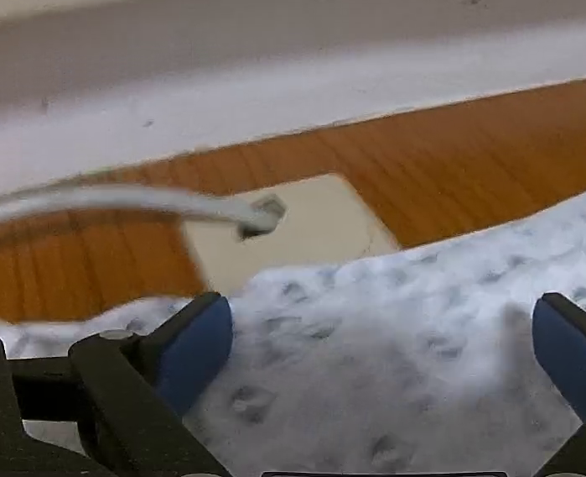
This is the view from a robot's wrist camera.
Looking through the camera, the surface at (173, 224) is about 22.5 centimetres away.
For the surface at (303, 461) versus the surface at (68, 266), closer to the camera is the surface at (303, 461).
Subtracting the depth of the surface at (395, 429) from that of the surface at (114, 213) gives 8.2 centimetres.
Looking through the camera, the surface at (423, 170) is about 25.7 centimetres away.
